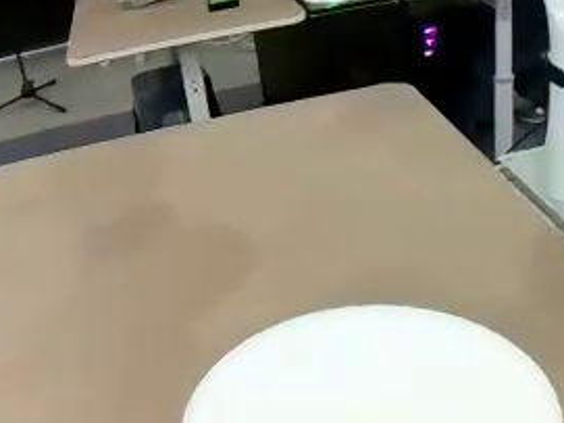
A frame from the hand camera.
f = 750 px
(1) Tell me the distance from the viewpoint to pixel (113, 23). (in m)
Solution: 1.954 m
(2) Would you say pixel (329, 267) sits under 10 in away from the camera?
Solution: no
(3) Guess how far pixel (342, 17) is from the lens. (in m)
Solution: 2.567 m
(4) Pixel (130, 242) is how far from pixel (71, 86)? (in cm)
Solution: 343.8 cm
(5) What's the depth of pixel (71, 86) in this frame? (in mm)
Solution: 3967 mm
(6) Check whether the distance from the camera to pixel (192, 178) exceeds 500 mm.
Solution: yes
